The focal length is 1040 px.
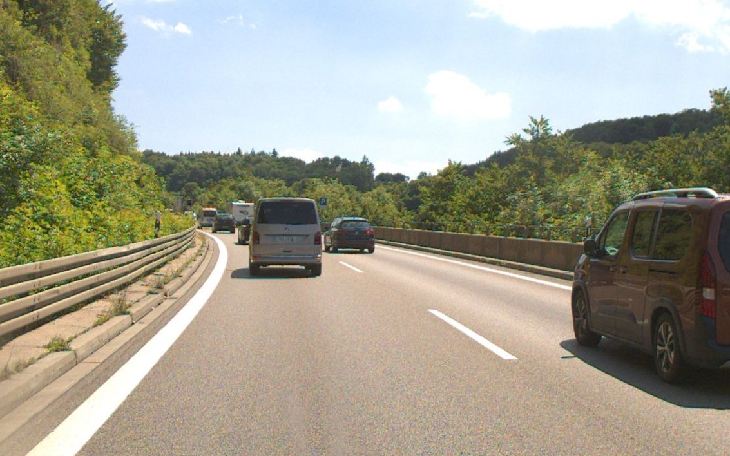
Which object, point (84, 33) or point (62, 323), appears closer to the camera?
point (62, 323)

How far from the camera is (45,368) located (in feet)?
31.2

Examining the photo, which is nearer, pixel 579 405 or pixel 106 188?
pixel 579 405

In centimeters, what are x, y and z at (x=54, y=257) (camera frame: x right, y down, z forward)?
(-426, 38, 1411)

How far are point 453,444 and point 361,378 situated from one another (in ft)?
9.66

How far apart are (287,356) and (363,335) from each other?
2.31 meters

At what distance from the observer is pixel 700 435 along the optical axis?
25.0 feet

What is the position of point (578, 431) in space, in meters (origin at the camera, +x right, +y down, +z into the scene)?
(1.55, 1.40, 7.63)

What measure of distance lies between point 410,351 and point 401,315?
438 centimetres

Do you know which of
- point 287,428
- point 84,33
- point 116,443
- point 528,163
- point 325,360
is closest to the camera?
point 116,443

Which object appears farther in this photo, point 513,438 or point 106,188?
point 106,188

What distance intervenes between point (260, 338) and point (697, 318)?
5562mm

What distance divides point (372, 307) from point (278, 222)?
8.20 meters

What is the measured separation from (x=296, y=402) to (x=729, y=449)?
3.35m

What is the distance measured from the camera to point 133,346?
479 inches

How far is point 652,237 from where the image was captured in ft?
35.6

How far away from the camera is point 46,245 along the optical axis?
51.1 ft

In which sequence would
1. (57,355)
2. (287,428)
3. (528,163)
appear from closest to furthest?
(287,428) → (57,355) → (528,163)

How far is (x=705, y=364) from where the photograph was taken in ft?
30.8

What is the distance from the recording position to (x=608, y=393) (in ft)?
30.5

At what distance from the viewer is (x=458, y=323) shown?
1526 cm

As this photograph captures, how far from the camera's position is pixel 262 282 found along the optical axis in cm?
2404

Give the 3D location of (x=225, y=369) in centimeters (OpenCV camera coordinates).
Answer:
(-140, 135, 1036)
